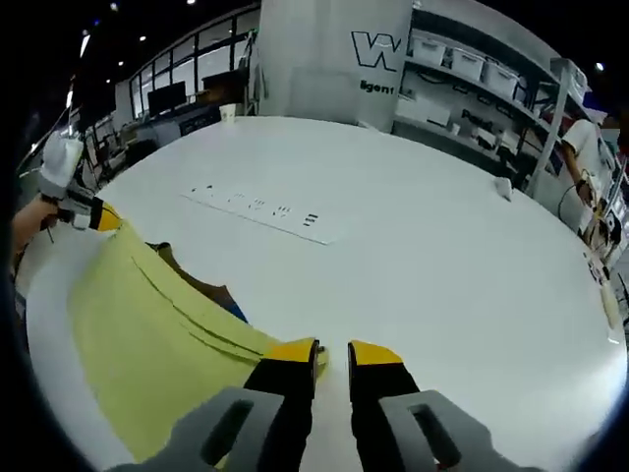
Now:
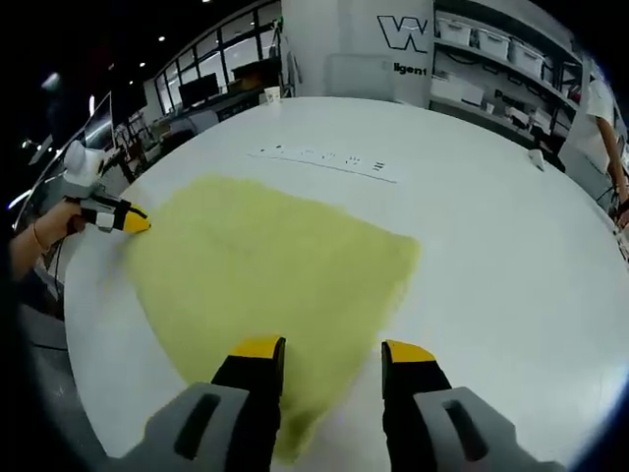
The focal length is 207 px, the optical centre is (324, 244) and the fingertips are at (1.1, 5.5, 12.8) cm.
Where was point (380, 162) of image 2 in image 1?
[314, 214]
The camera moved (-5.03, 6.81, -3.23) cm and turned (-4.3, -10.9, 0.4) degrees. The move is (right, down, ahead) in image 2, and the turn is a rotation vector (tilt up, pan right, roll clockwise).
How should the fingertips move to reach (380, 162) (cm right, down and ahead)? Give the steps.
In image 1: (314, 214)
Lens distortion: too large to triangulate
Depth by eye ≈ 30.5 cm
Right of the camera ≈ 9.0 cm
Down from the camera ≈ -13.1 cm
From the fingertips = (right, down, depth) - fingertips = (9.0, -13.1, 30.5) - (1.1, 5.5, 12.8) = (7.9, -18.6, 17.7) cm
Between the fingers? no
